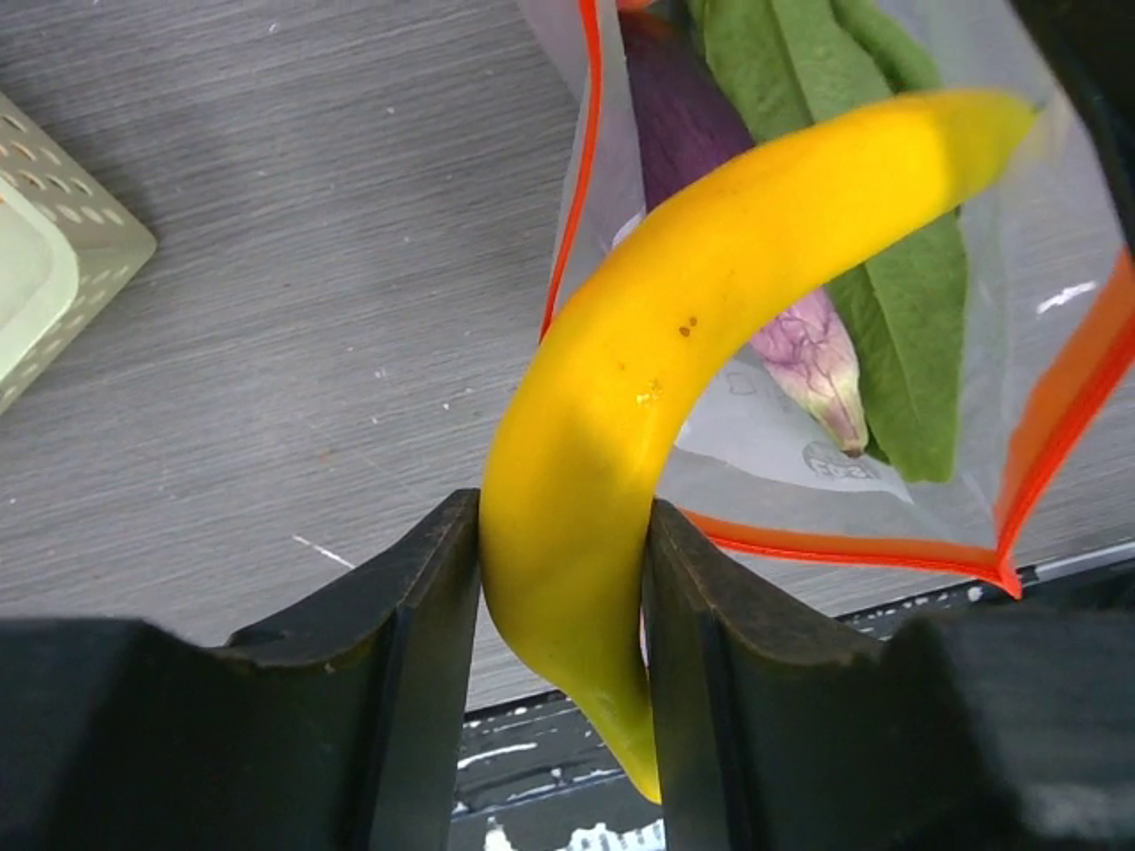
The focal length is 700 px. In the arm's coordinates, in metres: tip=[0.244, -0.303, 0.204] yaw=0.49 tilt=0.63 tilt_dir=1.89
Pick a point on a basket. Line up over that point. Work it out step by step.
Basket: pixel (73, 247)
Going straight down, the gripper lands at: (558, 507)
Offset right in the picture ≈ -0.144 m
Offset up in the picture ≈ 0.052 m
Picture right, in the arm's axes = (cos(yaw), sin(yaw)) = (cos(0.49), sin(0.49)) = (0.882, 0.471)
Picture up, in the arm's axes = (-sin(yaw), cos(yaw)) = (-0.471, 0.882)
Move = offset right × picture right + offset up × picture up = -0.144 × (0.882, 0.471) + 0.052 × (-0.471, 0.882) = (-0.151, -0.022) m
New position = tip + move = (0.244, -0.303) + (-0.151, -0.022) = (0.093, -0.325) m
Distance to move = √((-0.151)² + (-0.022)²) = 0.153 m
Lined up before the move (within 0.02 m)? 0.153 ≥ 0.02, so no
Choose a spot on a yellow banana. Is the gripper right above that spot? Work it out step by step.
Yellow banana: pixel (813, 202)
Going straight down, the gripper lands at: (558, 507)
Offset right in the picture ≈ 0.046 m
Offset up in the picture ≈ 0.063 m
Picture right, in the arm's axes = (cos(yaw), sin(yaw)) = (cos(0.49), sin(0.49)) = (0.882, 0.471)
Picture up, in the arm's axes = (-sin(yaw), cos(yaw)) = (-0.471, 0.882)
Move = offset right × picture right + offset up × picture up = 0.046 × (0.882, 0.471) + 0.063 × (-0.471, 0.882) = (0.011, 0.077) m
New position = tip + move = (0.244, -0.303) + (0.011, 0.077) = (0.255, -0.226) m
Distance to move = √(0.011² + 0.077²) = 0.078 m
Lined up (within 0.02 m)? 0.078 ≥ 0.02, so no
